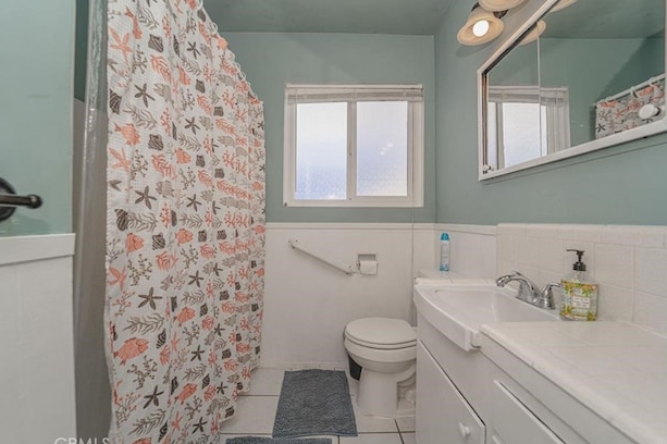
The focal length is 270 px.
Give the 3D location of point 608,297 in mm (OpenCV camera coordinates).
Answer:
(719, 197, 701)

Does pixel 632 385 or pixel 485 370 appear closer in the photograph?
pixel 632 385

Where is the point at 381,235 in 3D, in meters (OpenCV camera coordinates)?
(0.34, 0.09, 1.89)

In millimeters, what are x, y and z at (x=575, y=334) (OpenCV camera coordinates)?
(523, 244, 582)

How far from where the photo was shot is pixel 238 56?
6.28 ft

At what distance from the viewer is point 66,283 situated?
599 millimetres

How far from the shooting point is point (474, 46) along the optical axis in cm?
138

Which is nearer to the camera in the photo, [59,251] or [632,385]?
[632,385]

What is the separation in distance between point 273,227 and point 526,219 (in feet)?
4.76

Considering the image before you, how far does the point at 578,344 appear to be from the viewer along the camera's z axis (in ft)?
1.74

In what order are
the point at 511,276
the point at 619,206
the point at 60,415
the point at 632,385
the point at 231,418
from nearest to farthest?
the point at 632,385 → the point at 60,415 → the point at 619,206 → the point at 511,276 → the point at 231,418

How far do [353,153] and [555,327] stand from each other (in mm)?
1549

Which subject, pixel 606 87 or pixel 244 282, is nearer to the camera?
pixel 606 87

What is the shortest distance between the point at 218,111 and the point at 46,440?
117 centimetres

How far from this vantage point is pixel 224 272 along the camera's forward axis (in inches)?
49.4

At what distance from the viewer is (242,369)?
1540mm

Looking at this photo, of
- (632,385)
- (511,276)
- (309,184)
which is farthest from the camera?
(309,184)

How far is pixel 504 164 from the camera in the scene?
1.15 metres

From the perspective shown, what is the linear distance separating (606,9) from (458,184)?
896 mm

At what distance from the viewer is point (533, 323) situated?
64 cm

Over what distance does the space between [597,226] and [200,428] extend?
1537 millimetres

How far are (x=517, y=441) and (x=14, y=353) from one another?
3.09ft

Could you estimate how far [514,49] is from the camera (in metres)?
1.09
